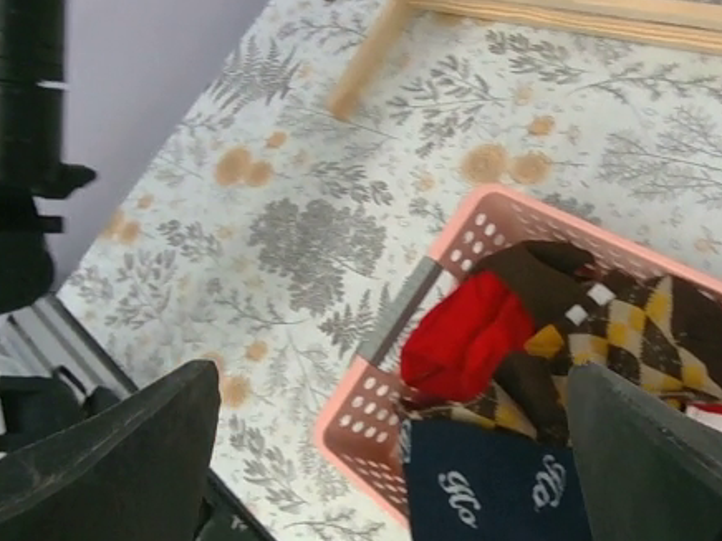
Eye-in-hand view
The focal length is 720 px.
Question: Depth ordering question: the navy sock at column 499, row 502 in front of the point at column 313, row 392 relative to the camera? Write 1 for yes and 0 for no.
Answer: 1

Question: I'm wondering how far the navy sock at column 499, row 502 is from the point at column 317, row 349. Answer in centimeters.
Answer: 26.1 centimeters

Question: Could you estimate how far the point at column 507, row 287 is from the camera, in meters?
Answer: 0.434 meters

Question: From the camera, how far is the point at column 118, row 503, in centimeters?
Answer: 9.5 centimeters

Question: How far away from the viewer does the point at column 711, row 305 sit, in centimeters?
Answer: 36.7 centimeters

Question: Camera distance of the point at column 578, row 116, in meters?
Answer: 0.557 meters

